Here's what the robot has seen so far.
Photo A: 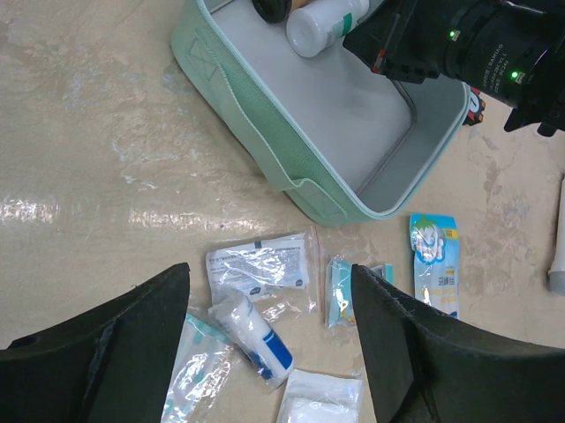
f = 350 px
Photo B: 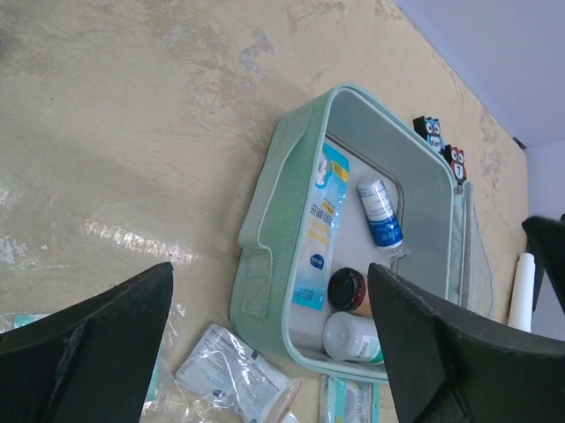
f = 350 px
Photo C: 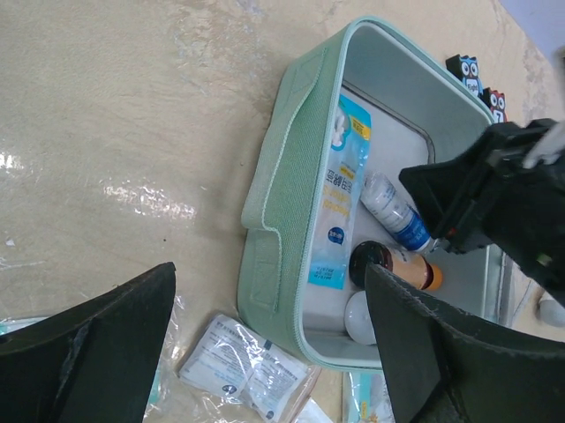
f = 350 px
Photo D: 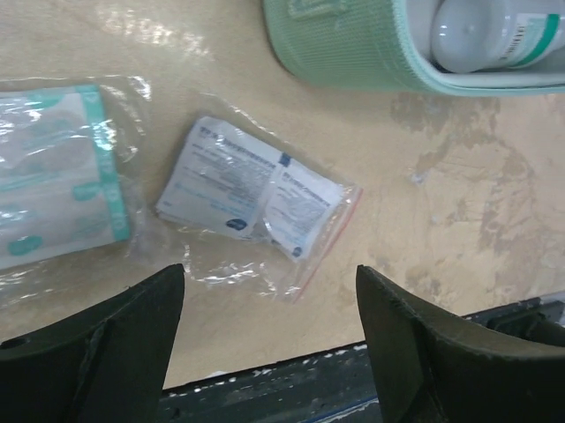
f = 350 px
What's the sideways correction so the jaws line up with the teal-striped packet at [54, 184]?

About 86 mm left, I think.

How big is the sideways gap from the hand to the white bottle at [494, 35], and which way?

Around 117 mm right.

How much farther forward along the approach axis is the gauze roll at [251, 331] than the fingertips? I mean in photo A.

35 mm forward.

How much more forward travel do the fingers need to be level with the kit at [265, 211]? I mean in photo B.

Around 99 mm to go.

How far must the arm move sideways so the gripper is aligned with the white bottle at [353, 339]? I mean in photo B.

About 70 mm right.

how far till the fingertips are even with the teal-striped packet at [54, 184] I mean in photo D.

Around 20 mm to go.

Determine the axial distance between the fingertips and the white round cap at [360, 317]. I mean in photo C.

The white round cap at [360, 317] is 54 mm ahead.

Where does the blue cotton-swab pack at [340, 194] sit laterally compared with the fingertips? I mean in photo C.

Should be 56 mm right.

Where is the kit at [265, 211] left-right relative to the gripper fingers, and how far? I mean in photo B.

Best guess: 9 mm left.

